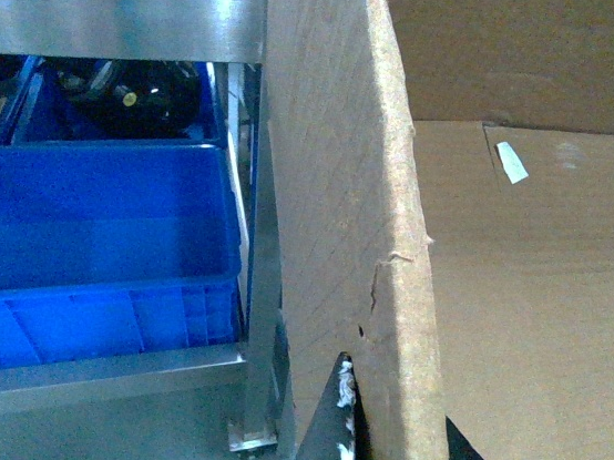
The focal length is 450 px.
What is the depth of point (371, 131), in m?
0.077
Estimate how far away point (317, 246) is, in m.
0.122
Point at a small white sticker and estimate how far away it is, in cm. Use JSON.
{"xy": [514, 170], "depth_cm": 32.1}
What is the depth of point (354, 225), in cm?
8.7
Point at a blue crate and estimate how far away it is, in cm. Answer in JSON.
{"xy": [47, 119], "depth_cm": 91.9}
